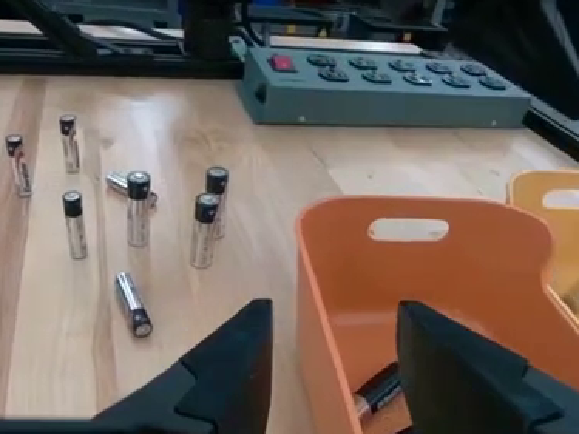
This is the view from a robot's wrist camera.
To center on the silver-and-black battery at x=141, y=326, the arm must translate left.
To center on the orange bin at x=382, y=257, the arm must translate right.
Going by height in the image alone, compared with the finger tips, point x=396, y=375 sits lower.
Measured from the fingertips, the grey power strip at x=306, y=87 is 409 millimeters away.
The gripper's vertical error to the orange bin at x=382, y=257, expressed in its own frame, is 57 millimeters down.
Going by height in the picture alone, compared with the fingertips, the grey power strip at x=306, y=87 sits higher.
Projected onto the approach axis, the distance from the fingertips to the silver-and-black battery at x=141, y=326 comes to 130 millimeters.
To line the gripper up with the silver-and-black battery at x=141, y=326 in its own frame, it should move 89 millimeters left and 84 millimeters down.
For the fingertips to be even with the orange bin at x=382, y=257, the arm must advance 158 millimeters.
